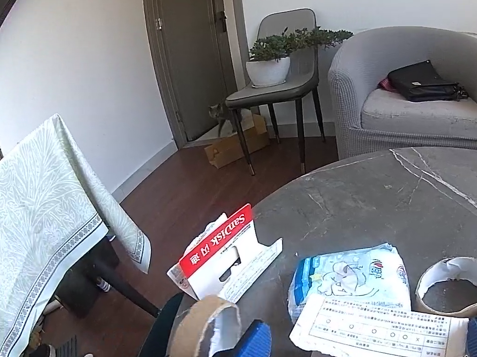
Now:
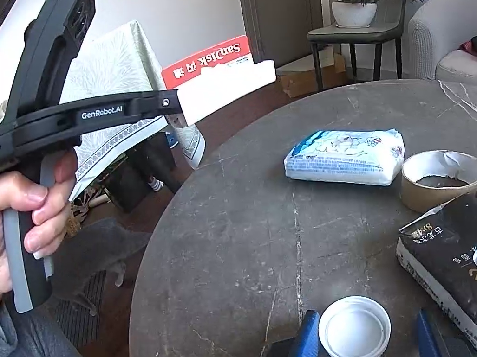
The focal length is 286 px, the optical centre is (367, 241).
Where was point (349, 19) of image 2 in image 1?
[264, 77]
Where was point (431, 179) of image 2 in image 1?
[435, 287]
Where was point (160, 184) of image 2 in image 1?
[108, 286]
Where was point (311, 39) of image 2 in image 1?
[230, 105]
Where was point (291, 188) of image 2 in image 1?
hidden
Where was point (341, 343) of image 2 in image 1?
out of view
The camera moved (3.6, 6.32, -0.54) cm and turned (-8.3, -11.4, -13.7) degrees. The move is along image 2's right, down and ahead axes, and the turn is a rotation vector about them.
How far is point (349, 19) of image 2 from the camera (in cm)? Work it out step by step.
Match in image 1: (264, 77)
Lens distortion: too large to triangulate
Depth ≈ 105.6 cm
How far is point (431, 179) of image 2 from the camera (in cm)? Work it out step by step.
Match in image 1: (435, 287)
Lens distortion: small
Without the rotation = (435, 287) rotated by (8.3, 11.4, 13.7) degrees = (488, 270)
Shift in y = 270 − 179 = 91 px
Pixels from centre = 270 − 241 = 29 px
Depth = (focal length × move down − pixels from centre × move ahead) ÷ shift = (286 × 6.32 − 29 × (-0.54)) ÷ 91 = (1807.52 − (-15.66)) ÷ 91 = 1823.18 ÷ 91 = 20.0 cm
